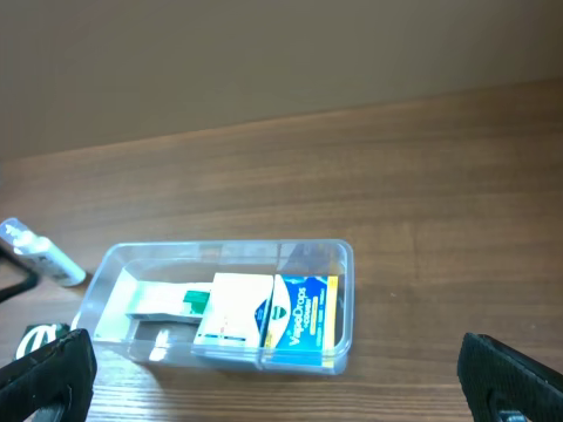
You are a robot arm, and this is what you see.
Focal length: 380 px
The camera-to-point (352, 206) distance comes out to 57.7 centimetres.
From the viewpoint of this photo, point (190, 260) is 51.1 centimetres away.
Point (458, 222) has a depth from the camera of 52.1 centimetres.
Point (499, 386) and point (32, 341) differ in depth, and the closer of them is point (499, 386).
